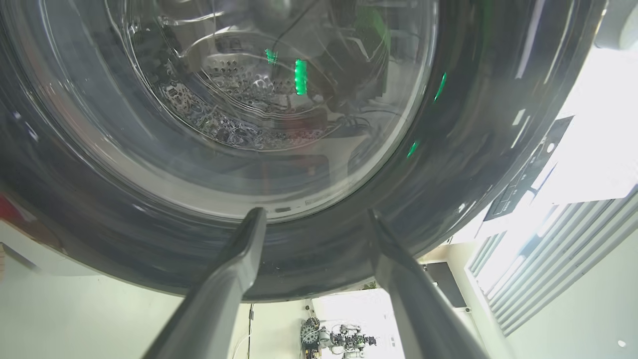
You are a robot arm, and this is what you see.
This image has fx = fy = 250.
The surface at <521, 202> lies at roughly 32.3 cm from the camera.
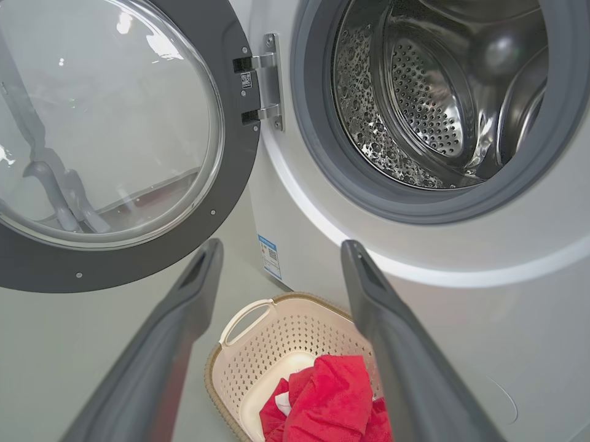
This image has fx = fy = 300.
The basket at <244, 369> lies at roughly 48.0 cm from the camera.
